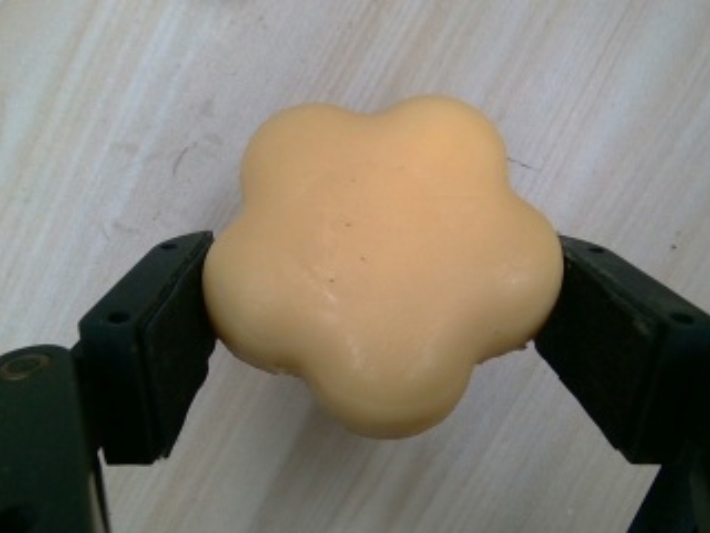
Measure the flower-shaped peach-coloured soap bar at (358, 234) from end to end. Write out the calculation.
True size ≈ 6.0 cm
Opposite edges: (243, 160), (525, 341)
Apparent size = √((525 − 243)² + (341 − 160)²) = 335 px
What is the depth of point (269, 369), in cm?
8.2
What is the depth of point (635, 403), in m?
0.072
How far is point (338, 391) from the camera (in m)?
0.072
